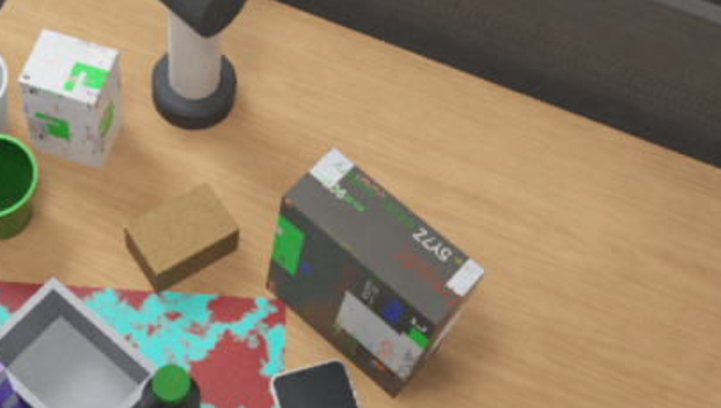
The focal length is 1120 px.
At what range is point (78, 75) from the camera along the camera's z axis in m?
1.01

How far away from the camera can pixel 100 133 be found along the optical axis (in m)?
1.06

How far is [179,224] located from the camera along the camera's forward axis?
1.04 meters

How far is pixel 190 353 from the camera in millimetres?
1039

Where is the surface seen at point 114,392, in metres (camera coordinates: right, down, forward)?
(-0.224, 0.172, 1.008)

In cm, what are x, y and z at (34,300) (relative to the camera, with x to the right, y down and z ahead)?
(-28.5, 8.5, 96.5)

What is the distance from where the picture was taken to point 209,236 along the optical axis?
1.04m

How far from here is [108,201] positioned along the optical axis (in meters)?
1.10

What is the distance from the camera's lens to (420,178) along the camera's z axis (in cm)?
116.0

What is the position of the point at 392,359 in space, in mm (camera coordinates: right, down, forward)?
(27, 135, 984)

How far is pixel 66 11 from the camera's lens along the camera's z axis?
1.19 m

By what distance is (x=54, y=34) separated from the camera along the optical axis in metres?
1.03
